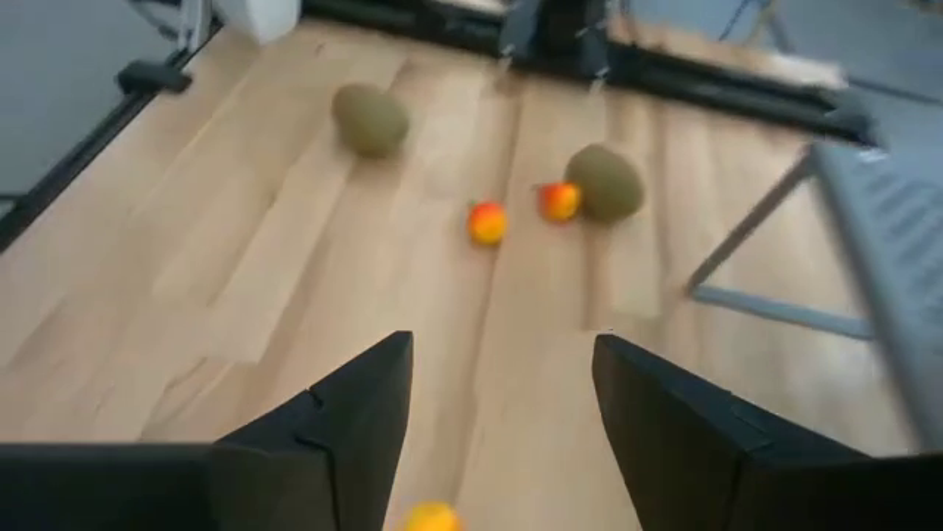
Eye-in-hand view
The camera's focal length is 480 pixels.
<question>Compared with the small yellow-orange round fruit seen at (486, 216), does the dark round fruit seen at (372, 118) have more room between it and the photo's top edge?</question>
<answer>no</answer>
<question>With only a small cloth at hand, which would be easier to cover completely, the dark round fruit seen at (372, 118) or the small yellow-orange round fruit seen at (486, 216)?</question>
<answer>the small yellow-orange round fruit</answer>
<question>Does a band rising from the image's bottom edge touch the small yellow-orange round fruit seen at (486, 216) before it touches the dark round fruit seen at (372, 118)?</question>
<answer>yes</answer>
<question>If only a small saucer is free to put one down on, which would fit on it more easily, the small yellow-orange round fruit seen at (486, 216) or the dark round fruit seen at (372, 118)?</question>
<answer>the small yellow-orange round fruit</answer>
